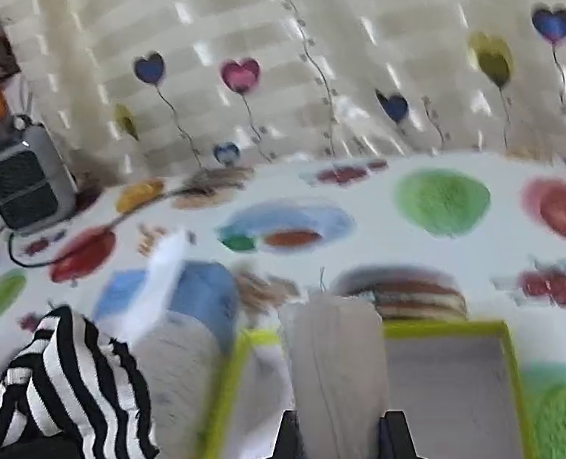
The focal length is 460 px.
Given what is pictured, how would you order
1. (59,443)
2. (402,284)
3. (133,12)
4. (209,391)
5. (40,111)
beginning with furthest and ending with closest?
1. (40,111)
2. (133,12)
3. (402,284)
4. (209,391)
5. (59,443)

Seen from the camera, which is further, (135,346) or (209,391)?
(209,391)

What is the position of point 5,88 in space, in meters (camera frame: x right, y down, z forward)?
(-0.530, -0.291, 0.726)

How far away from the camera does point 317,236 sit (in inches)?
14.89

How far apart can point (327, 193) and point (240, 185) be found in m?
0.104

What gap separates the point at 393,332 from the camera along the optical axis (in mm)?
240

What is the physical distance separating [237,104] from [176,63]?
10.1 cm

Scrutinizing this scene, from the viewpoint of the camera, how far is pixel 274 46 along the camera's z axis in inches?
22.16

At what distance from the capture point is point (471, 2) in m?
0.457

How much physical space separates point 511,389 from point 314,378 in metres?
0.139

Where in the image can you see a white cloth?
(336, 408)

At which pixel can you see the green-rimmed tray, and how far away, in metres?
[516,378], 0.191 metres

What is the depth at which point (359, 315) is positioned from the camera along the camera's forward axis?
117 millimetres

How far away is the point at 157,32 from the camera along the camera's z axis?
0.546 m

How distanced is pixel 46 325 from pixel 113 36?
1.789 ft

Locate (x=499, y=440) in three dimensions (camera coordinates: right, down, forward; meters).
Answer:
(0.109, 0.104, 0.193)

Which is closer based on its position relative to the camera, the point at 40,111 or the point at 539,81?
the point at 539,81

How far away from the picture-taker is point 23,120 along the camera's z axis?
529 mm

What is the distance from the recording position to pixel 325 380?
104mm
